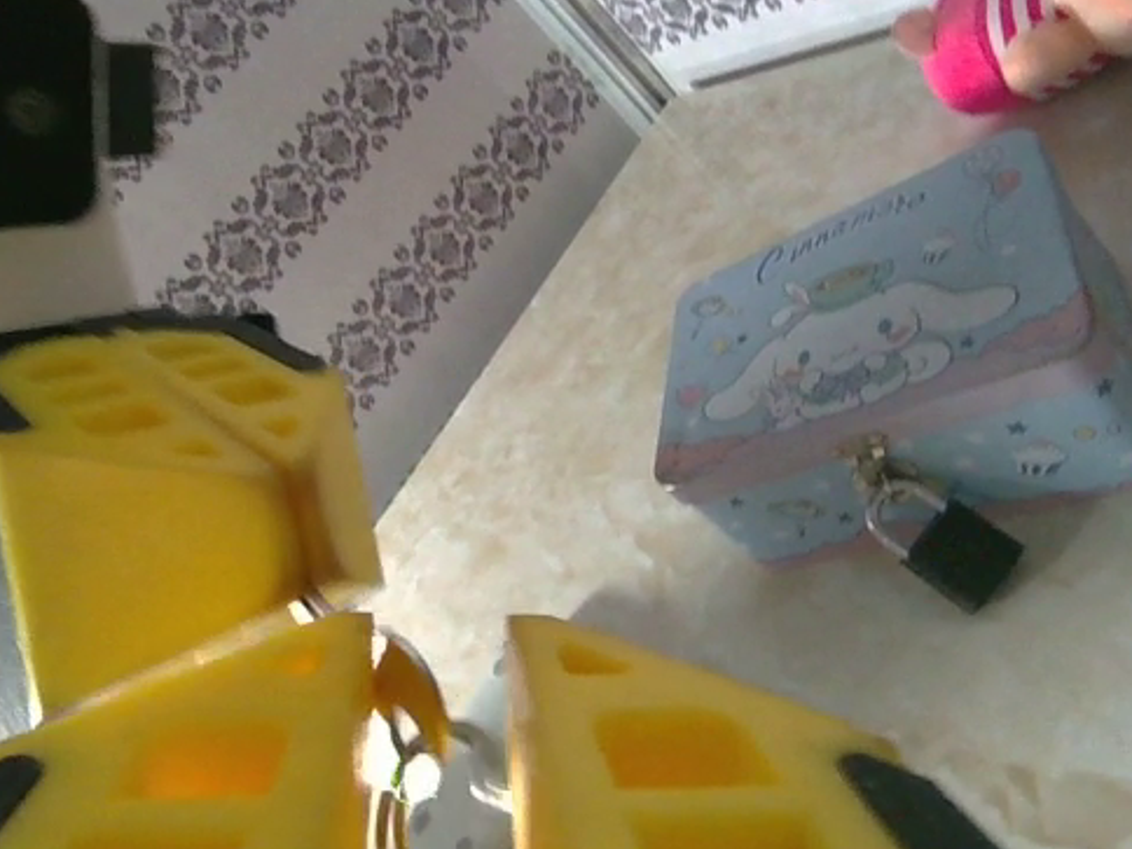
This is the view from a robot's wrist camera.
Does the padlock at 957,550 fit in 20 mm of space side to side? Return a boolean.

False

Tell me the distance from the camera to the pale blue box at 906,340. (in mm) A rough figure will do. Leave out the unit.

341

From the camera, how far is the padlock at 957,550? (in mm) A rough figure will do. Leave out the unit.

330

